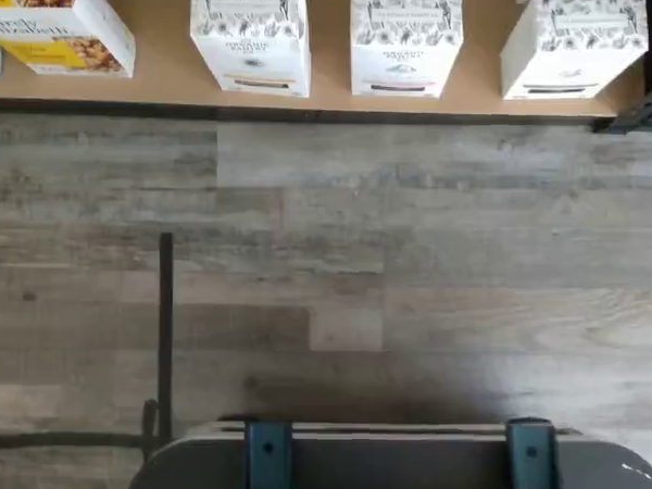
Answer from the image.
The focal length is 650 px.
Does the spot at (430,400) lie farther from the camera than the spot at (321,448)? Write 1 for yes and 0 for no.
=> 1
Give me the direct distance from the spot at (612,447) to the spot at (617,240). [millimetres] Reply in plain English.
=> The distance is about 423mm.
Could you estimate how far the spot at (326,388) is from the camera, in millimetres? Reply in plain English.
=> Estimated at 925mm.
